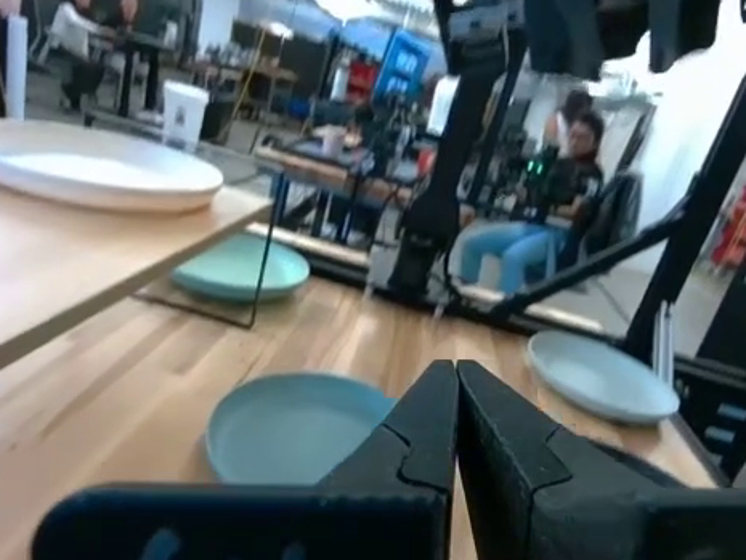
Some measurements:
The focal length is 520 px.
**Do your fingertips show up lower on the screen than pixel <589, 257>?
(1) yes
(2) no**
1

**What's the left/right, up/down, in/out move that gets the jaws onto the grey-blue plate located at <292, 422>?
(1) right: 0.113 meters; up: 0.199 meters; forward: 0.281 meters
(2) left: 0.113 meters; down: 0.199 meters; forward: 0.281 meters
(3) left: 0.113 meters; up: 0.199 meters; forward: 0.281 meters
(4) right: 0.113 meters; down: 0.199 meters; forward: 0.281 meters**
2

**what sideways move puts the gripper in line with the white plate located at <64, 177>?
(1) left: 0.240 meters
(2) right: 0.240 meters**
1

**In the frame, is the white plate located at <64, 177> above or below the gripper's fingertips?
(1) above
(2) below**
1

